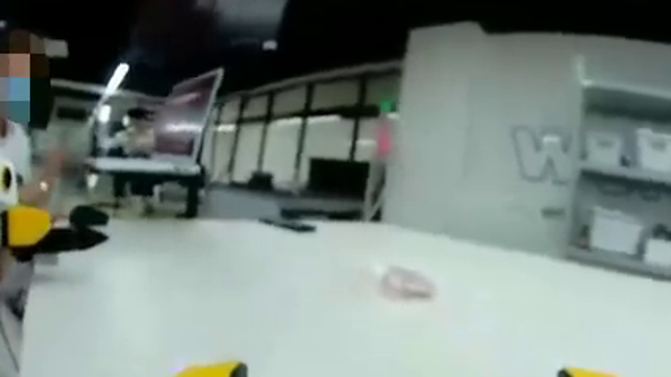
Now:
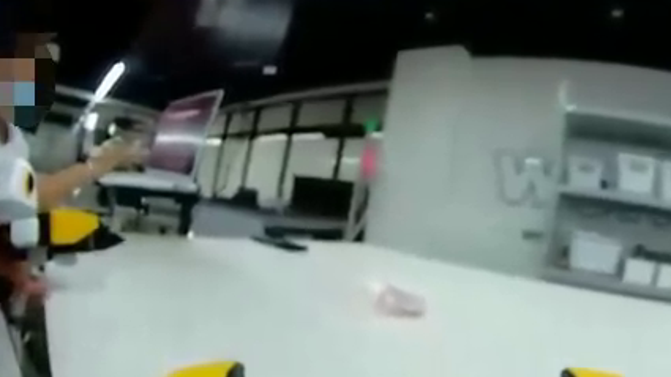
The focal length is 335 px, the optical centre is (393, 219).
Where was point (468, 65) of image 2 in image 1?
[482, 42]
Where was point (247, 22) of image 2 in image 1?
[245, 1]
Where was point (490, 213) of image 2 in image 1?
[508, 191]
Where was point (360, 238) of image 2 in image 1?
[378, 219]
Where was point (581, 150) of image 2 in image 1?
[600, 126]
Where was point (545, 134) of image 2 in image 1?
[563, 111]
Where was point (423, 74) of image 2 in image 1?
[437, 53]
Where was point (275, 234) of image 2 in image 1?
[290, 216]
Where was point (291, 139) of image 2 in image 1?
[306, 122]
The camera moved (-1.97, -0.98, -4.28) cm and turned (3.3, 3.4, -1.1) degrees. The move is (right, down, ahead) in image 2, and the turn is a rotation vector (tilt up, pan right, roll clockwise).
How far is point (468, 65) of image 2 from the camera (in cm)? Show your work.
Same point in image 1: (482, 42)
Lens distortion: too large to triangulate
Depth ≈ 301.6 cm
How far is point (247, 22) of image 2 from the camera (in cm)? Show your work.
Same point in image 1: (245, 1)
Lens distortion: too large to triangulate
Depth ≈ 69.4 cm
